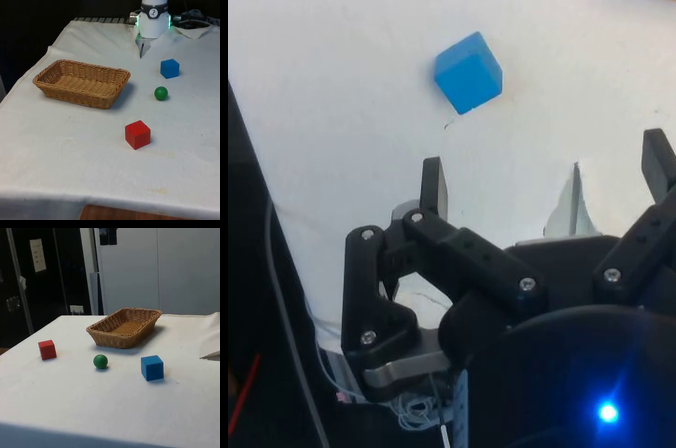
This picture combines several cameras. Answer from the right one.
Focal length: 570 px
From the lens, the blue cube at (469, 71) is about 54.1 cm away.
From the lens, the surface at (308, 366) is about 106.8 cm away.
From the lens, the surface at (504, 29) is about 56.6 cm away.
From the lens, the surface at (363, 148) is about 67.1 cm away.
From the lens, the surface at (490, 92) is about 55.4 cm away.
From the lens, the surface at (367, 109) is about 63.8 cm away.
